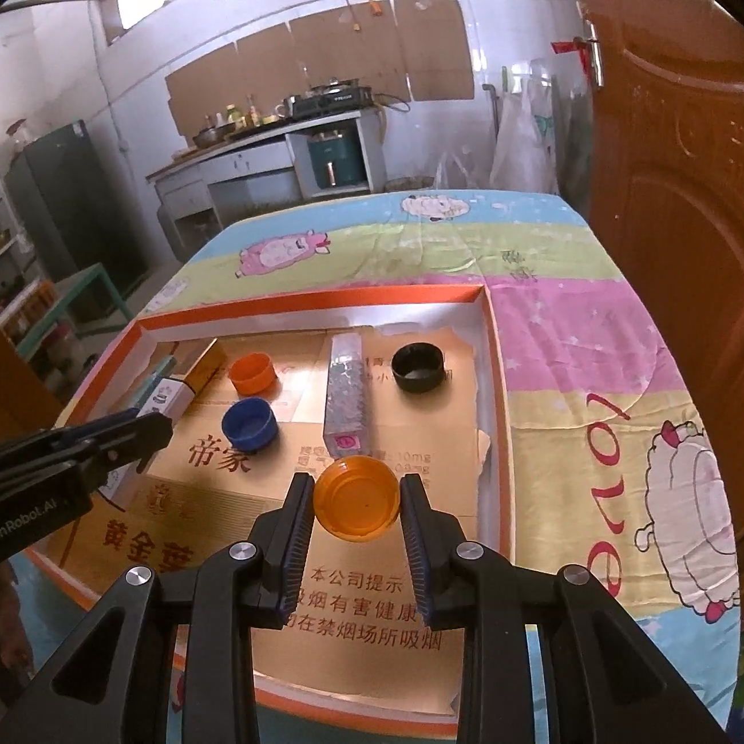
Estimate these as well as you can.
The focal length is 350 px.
Input: If you trim the photo inward from its right edge, which gets cut off first, the blue cap near (250, 424) or the black cap near (418, 370)?
Output: the black cap
Input: From the camera's view, which side of the blue cap near (250, 424) should you push, right or left, to slide it toward the black cap near (418, 370)?
Output: left
